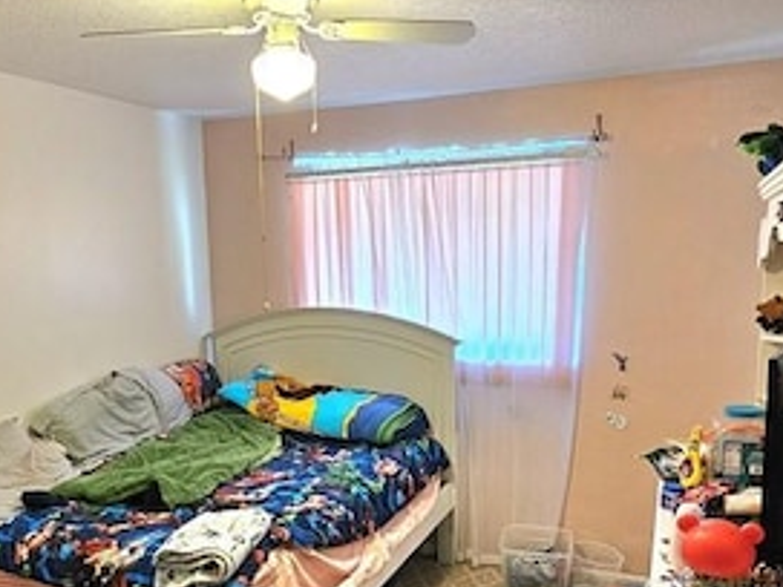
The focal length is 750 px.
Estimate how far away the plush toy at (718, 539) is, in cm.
176.2
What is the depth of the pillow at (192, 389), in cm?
386.1
